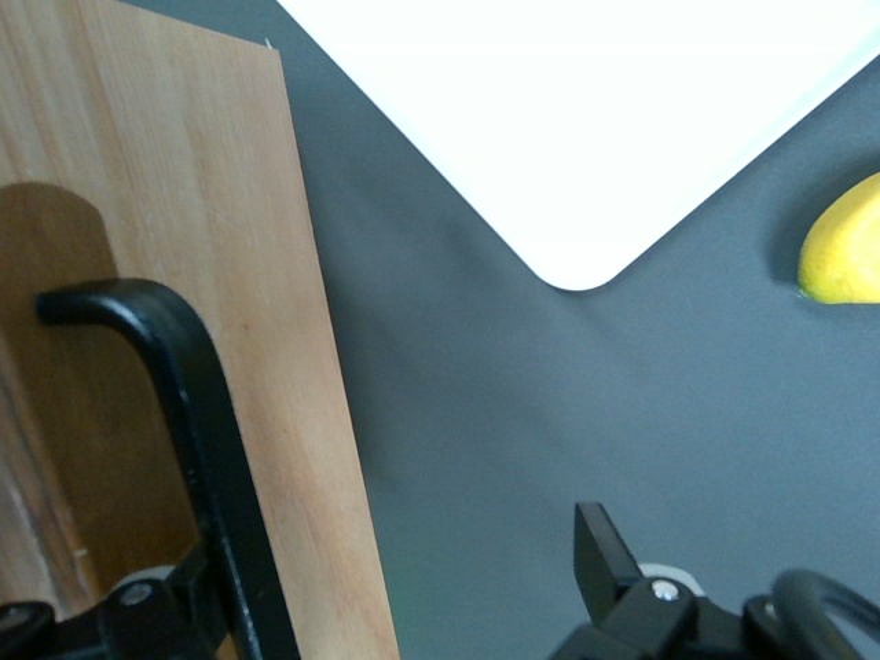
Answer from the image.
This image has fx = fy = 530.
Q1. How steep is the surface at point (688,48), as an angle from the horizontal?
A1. 1°.

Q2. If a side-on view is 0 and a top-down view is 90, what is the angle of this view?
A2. 63°.

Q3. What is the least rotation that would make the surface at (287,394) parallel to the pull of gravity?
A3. 8°.

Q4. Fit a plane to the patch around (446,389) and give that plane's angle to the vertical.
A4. 90°.

